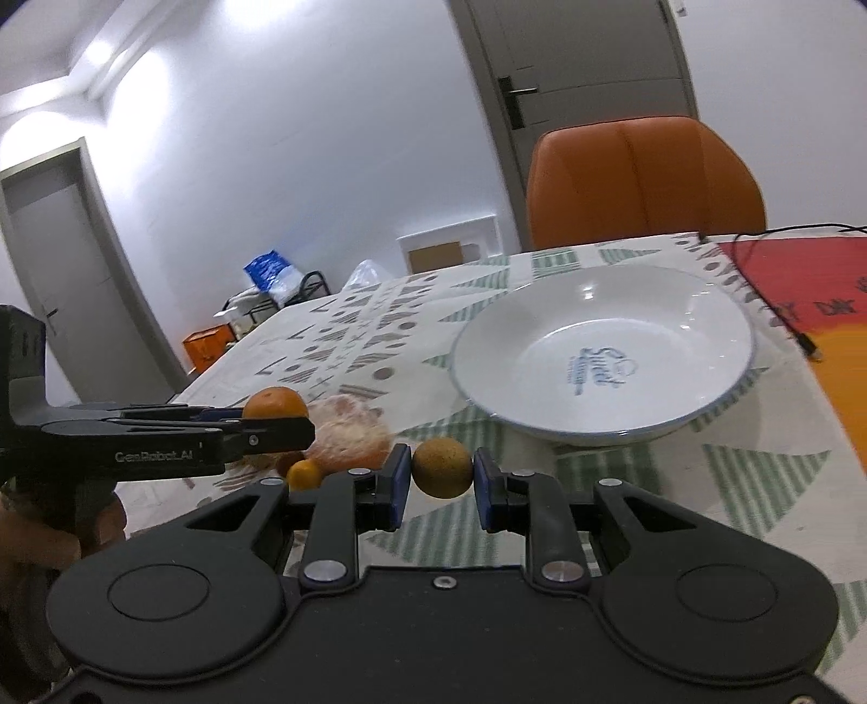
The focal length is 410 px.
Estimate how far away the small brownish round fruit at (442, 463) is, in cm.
13.2
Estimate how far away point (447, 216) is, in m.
1.719
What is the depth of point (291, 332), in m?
0.545
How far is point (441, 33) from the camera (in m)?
1.264
